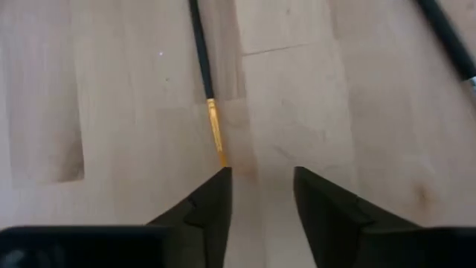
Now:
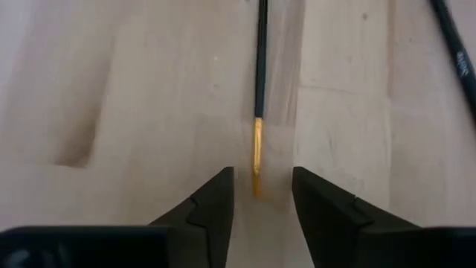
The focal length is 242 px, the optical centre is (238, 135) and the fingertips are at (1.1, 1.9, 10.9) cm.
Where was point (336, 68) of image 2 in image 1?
[275, 25]
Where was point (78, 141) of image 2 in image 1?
[69, 159]
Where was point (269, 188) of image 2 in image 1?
[235, 160]
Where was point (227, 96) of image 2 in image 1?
[178, 86]
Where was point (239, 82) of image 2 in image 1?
[185, 69]
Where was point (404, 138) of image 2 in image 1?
[359, 77]
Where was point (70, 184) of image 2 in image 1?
[74, 195]
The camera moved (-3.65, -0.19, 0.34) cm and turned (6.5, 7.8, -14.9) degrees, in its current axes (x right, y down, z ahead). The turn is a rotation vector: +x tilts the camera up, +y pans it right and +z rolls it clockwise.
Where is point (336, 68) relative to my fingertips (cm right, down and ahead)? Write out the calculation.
Match in image 1: (275, 25)
Lens distortion: small
Corrected for the turn = (275, 25) rotated by (-6.5, -7.8, 14.9) degrees = (263, 66)
Shift in x = 263 − 336 = -73 px
Pixels from centre = 263 − 238 = 25 px
Depth = (focal length × move right − pixels from centre × move ahead) ÷ shift = (242 × (-3.65) − 25 × 0.34) ÷ (-73) = (-883.3 − 8.5) ÷ (-73) = -891.8 ÷ (-73) = 12.2 cm
Right of the camera = (x − centre x) × depth ÷ focal length = (336 − 238) × 12.2 ÷ 242 = 4.9 cm
Down from the camera = (y − centre y) × depth ÷ focal length = (68 − 135) × 12.2 ÷ 242 = -3.4 cm
From the fingertips = (right, down, depth) − fingertips = (4.9, -3.4, 12.2) − (1.1, 1.9, 10.9) = (3.8, -5.3, 1.3) cm
Would closing now pinch that exact spot? no
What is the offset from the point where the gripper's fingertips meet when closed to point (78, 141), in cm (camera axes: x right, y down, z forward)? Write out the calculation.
Match in image 1: (69, 159)
Lens distortion: small
Corrected for the turn = (69, 159) rotated by (-6.5, -7.8, 14.9) degrees = (9, 136)
Shift in x = 9 − 78 = -69 px
Pixels from centre = 9 − 238 = -229 px
Depth = (focal length × move right − pixels from centre × move ahead) ÷ shift = (242 × (-3.65) − (-229) × 0.34) ÷ (-69) = (-883.3 − (-77.86)) ÷ (-69) = -805.44 ÷ (-69) = 11.7 cm
Right of the camera ≈ -7.9 cm
Down from the camera ≈ 0.3 cm
From the fingertips = (right, down, depth) − fingertips = (-7.9, 0.3, 11.7) − (1.1, 1.9, 10.9) = (-9.0, -1.6, 0.8) cm
Would closing now pinch that exact spot? no
